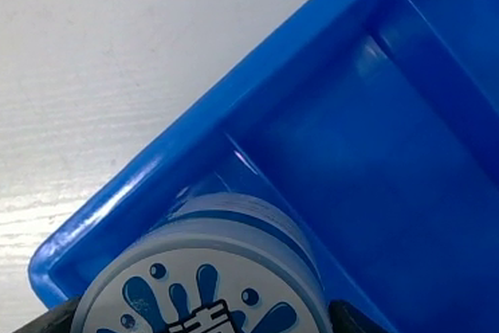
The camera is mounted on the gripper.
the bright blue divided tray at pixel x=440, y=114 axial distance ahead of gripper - 12.6 cm
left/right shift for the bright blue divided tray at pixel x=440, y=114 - right 10.5 cm
